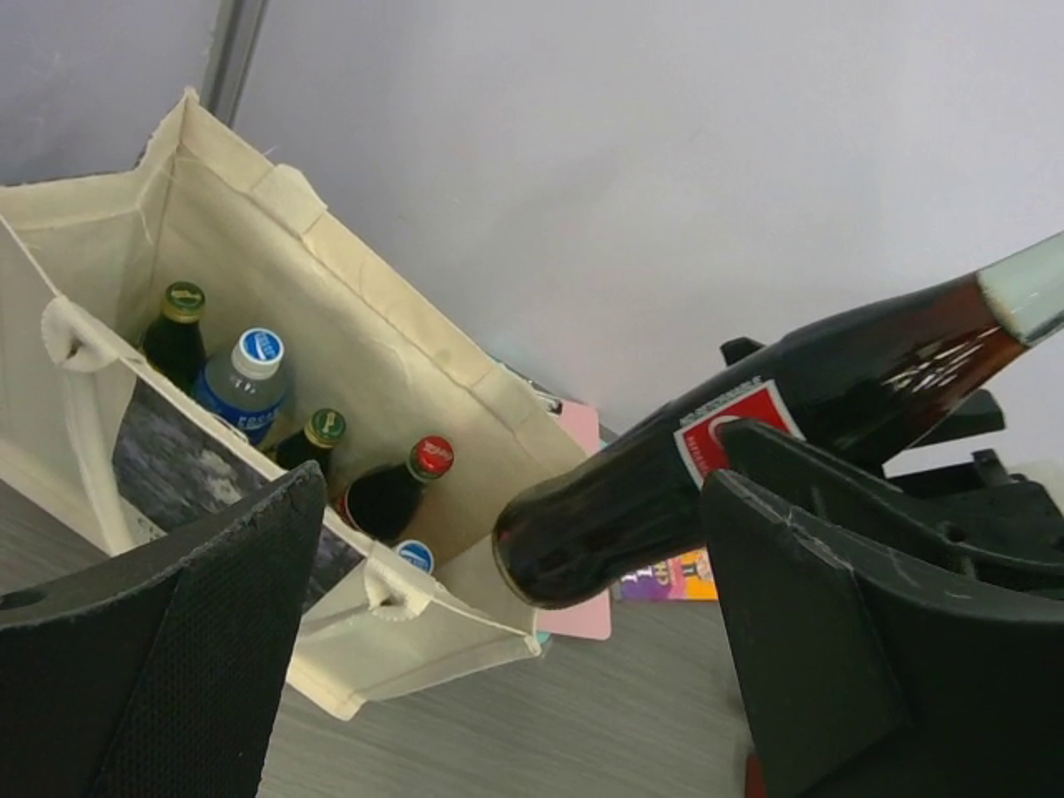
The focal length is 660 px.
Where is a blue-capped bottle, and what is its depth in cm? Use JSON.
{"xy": [241, 386], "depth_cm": 45.6}
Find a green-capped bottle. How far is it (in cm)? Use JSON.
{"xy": [172, 344], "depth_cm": 47.6}
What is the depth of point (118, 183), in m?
0.343
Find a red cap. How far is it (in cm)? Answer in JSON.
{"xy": [434, 456], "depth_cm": 43.6}
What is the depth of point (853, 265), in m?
0.651
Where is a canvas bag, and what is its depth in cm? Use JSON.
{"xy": [105, 444], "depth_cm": 37.6}
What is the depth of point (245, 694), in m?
0.104
